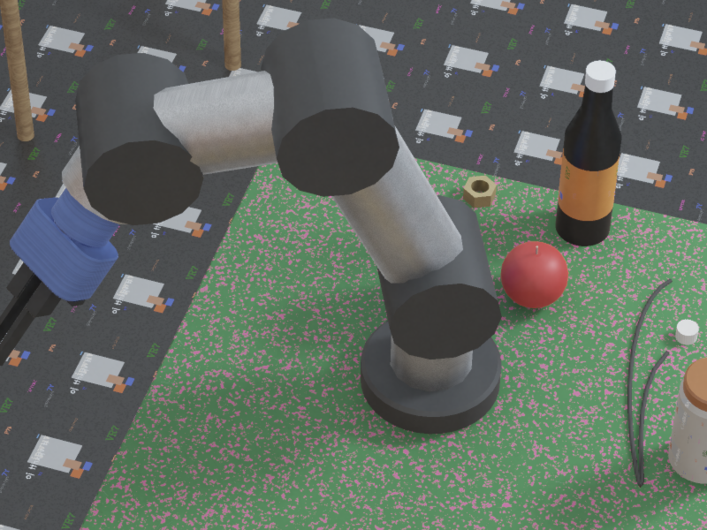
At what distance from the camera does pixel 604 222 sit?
2.544m

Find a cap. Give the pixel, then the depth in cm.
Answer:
(687, 332), 245.9 cm

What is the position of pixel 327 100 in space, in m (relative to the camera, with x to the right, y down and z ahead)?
(-0.023, -0.144, 2.051)

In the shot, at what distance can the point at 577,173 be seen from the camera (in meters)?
2.486

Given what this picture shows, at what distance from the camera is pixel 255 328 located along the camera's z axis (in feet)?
8.125

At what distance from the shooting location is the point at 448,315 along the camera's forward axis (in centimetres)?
226.5

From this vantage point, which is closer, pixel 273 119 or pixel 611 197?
pixel 273 119

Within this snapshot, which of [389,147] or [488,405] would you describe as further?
[488,405]

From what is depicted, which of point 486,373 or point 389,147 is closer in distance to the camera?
point 389,147

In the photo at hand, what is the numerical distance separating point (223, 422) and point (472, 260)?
32.1 centimetres

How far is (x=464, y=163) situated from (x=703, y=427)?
5.327 ft

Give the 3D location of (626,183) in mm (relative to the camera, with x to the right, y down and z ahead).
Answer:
(444, -133, 3830)

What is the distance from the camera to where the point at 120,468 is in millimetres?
2347

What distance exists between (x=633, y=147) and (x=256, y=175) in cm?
138.1

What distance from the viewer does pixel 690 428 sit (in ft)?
7.495

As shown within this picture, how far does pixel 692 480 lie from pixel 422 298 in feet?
1.114

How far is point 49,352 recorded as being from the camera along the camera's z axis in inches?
140.53

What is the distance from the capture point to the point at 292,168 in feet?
6.855
